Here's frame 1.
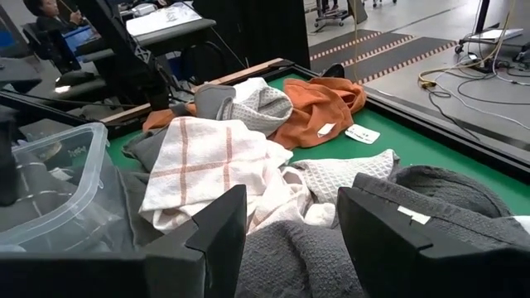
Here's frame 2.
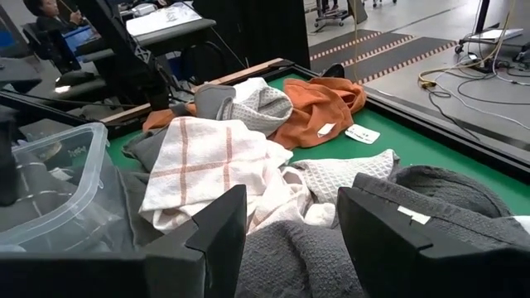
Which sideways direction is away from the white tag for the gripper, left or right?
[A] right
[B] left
[B] left
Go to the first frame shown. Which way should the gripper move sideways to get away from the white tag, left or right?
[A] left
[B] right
[A] left
